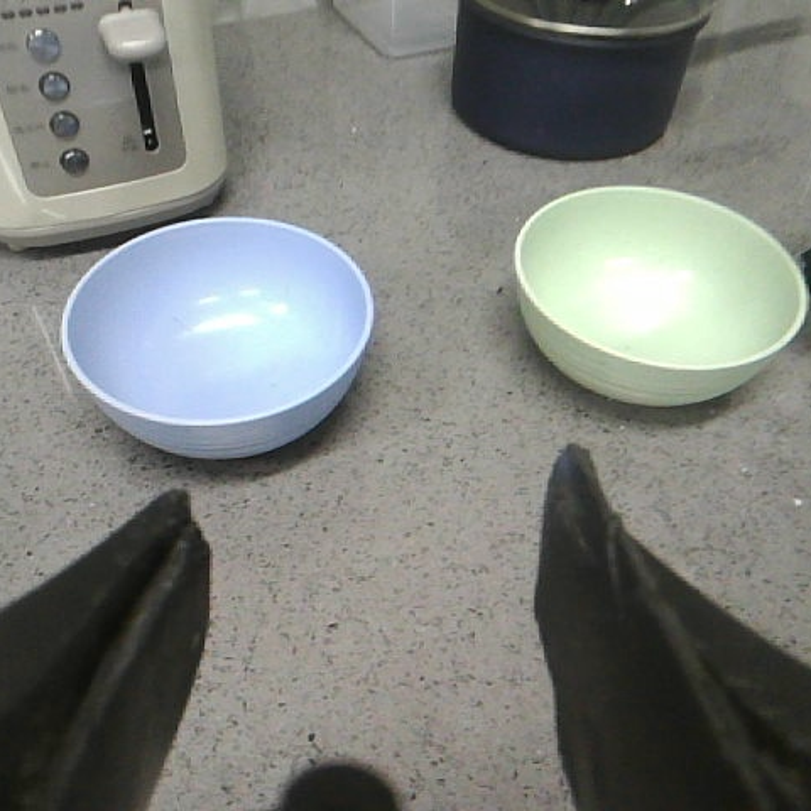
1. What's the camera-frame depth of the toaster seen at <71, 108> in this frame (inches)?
It's 16.1 in away.
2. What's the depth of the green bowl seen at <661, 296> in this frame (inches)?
It's 17.9 in away.
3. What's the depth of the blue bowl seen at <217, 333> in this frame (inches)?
It's 16.3 in away.
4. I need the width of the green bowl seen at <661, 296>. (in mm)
I'd say 132 mm.
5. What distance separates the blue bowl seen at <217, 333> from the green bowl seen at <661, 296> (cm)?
It comes to 23.8 cm.
